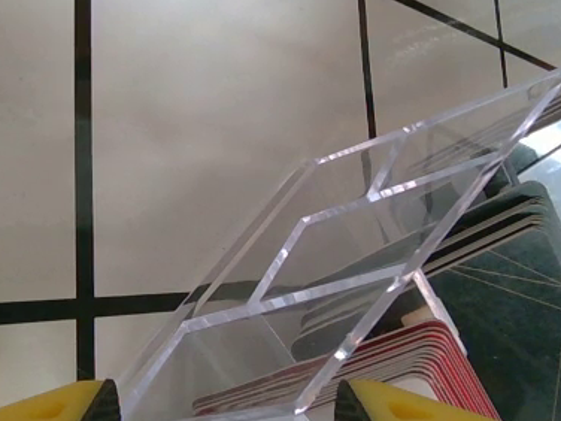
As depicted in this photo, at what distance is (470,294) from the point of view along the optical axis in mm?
120

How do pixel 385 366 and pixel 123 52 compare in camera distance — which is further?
pixel 123 52

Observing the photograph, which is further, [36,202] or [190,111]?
[190,111]

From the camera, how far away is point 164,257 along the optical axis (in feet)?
0.426

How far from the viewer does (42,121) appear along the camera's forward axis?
11.2 centimetres

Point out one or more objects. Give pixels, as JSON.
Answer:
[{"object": "clear stand", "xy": [384, 191]}]

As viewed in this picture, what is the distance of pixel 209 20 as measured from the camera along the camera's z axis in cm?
14.7

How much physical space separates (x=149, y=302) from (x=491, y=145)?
78 millimetres

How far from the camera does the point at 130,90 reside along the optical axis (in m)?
0.128

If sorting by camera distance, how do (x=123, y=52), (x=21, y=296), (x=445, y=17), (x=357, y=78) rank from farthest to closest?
(x=445, y=17) > (x=357, y=78) > (x=123, y=52) > (x=21, y=296)

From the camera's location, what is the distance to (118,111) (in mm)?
125

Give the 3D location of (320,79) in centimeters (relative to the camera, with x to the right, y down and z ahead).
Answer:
(1.1, -3.8, 17.5)

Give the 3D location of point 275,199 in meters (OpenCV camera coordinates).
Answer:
(-0.002, -0.003, 0.157)

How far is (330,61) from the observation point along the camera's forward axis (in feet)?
0.589

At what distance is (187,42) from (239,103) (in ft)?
0.068

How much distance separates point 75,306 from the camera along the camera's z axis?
4.47 inches

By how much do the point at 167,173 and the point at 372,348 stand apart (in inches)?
2.29

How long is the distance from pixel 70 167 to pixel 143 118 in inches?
0.86
